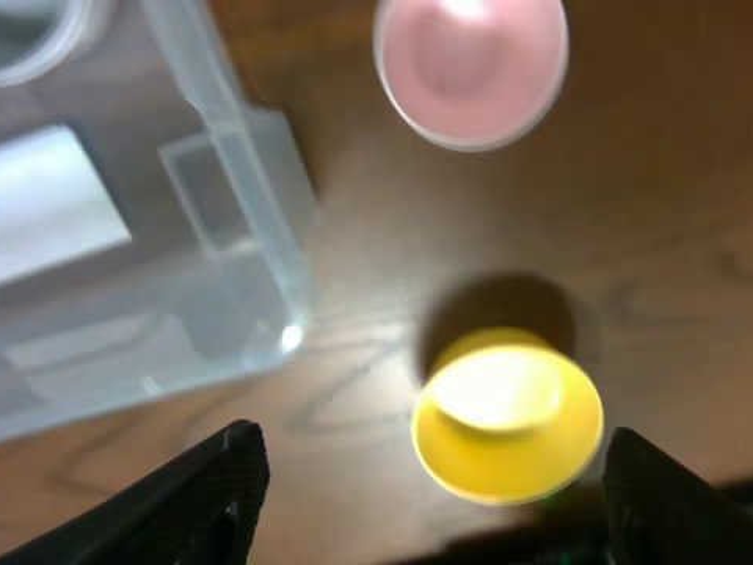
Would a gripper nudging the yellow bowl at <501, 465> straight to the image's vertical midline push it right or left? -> Left.
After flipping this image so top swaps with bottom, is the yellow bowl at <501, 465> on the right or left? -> Right.
